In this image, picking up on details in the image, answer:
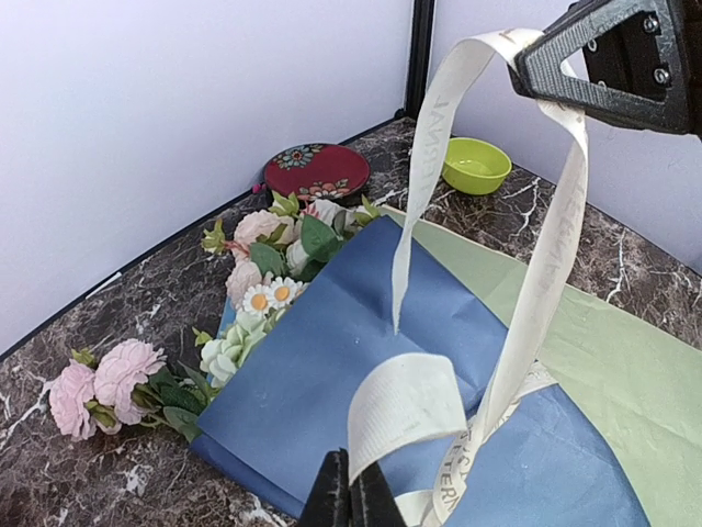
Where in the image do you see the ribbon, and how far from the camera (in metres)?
(548, 275), 0.124 metres

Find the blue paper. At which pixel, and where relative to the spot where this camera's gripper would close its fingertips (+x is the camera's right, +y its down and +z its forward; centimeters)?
[329,362], offset (-1.1, 1.1, 15.5)

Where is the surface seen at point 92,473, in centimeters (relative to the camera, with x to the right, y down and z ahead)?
(-23.2, 19.4, 26.0)

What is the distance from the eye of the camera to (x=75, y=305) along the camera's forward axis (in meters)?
0.407

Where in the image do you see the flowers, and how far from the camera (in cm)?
[280, 247], 39.9 cm

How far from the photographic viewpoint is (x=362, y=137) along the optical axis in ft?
2.144

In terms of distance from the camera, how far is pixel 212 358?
228 mm

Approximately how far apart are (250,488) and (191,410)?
0.275 feet

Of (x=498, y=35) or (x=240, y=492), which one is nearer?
(x=498, y=35)

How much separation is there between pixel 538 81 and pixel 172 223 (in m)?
0.494

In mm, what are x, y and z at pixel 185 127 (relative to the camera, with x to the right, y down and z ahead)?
(-200, -176, 435)

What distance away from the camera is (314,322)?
0.257m

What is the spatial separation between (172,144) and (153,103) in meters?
0.064

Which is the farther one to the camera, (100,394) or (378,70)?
(378,70)

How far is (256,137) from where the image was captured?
53.1cm

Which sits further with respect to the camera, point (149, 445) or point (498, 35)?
point (149, 445)

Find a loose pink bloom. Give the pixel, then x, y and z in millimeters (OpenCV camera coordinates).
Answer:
[104, 379], at (-199, 96, 263)

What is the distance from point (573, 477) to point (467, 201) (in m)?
0.398

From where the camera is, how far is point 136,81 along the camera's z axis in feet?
1.156

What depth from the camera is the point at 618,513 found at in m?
0.199

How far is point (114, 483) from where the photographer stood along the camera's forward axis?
0.846ft
